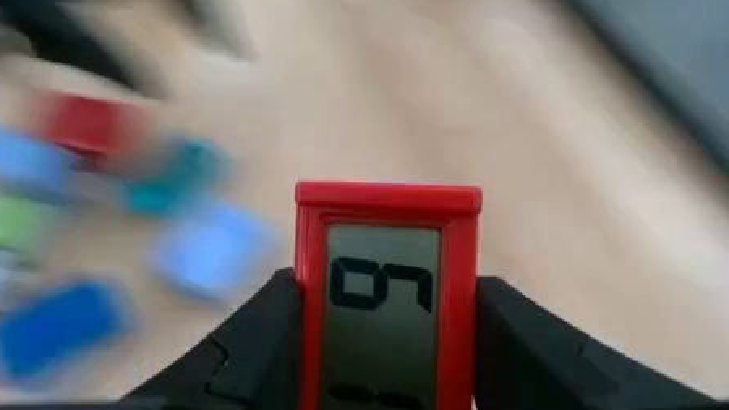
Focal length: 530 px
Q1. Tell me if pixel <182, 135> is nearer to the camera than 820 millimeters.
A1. yep

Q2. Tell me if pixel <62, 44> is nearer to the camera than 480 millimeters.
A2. yep

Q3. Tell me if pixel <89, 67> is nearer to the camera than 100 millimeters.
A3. nope

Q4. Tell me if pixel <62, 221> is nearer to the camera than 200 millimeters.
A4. nope

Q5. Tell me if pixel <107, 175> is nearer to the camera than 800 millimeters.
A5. yep

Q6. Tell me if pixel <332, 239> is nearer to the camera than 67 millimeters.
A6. nope

